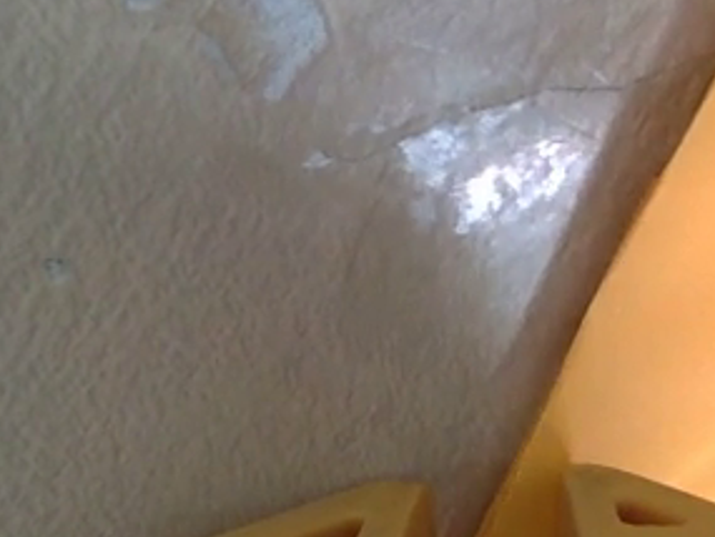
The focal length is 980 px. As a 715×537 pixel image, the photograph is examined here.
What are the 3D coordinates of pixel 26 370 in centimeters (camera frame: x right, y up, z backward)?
(-2.4, -0.7, -7.7)

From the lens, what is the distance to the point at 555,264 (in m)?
0.090

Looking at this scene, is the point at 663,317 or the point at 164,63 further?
the point at 663,317

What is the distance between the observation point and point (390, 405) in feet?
0.294

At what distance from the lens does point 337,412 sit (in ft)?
0.289

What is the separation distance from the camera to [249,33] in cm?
7.2

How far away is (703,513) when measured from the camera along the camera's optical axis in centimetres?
8.0

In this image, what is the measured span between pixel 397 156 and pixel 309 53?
1.2 cm

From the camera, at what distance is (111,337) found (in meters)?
0.078

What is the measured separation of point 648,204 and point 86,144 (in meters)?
0.050

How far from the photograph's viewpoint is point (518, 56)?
80mm

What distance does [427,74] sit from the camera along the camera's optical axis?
0.078 metres

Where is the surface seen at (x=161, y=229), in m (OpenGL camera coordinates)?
(-0.015, 0.003, -0.076)

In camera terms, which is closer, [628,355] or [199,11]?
[199,11]

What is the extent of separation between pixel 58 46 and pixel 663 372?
6.5 centimetres

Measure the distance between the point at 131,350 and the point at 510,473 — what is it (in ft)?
0.130

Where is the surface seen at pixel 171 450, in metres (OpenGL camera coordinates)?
(-0.015, -0.015, -0.084)

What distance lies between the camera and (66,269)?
7.5 cm

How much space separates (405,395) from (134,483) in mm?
24

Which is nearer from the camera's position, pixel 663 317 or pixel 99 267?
pixel 99 267
